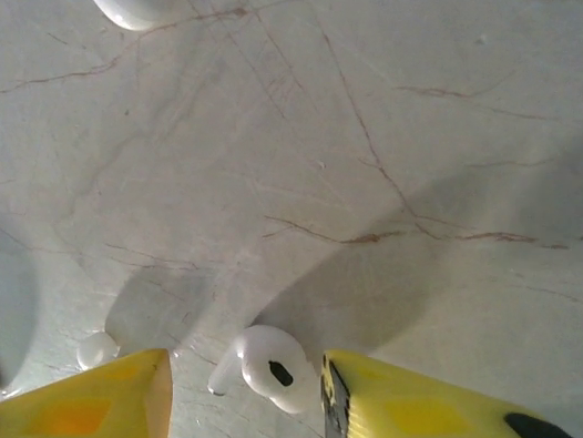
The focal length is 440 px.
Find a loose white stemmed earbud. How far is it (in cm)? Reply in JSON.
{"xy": [272, 366], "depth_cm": 10.6}
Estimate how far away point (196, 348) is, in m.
0.125
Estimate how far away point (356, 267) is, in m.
0.095
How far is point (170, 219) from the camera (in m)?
0.114
